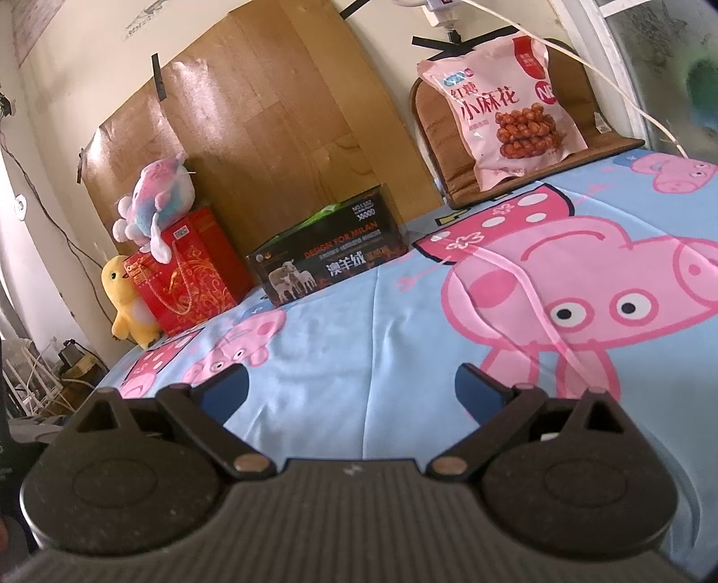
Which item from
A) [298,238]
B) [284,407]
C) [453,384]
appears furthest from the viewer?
[298,238]

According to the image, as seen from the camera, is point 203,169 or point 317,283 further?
point 203,169

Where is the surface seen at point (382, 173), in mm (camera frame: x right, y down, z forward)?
(59, -208, 589)

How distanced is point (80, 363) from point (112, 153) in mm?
541

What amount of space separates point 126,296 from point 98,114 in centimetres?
47.6

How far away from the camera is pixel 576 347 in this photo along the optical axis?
15.2cm

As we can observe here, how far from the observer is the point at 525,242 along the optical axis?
27.5 centimetres

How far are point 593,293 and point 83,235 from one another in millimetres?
1073

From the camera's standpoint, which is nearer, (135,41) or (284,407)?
(284,407)

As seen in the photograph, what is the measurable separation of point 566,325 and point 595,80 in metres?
0.611

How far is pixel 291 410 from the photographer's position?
23.0 cm

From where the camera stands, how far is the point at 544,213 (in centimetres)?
30.6

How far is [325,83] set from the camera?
512mm

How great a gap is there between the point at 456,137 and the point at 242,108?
402 mm

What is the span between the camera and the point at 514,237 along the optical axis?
0.963 ft

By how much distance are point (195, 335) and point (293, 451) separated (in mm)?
424

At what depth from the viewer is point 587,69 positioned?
0.423 meters

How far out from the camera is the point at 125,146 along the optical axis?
0.599 meters

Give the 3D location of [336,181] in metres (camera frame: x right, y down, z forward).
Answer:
(-0.026, -0.197, 0.603)

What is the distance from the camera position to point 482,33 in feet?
1.478

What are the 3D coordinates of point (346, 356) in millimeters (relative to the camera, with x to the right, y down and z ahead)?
(-3, 55, 260)

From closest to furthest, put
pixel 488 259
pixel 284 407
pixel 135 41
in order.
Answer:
1. pixel 284 407
2. pixel 488 259
3. pixel 135 41

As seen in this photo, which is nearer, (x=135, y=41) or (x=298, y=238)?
(x=298, y=238)
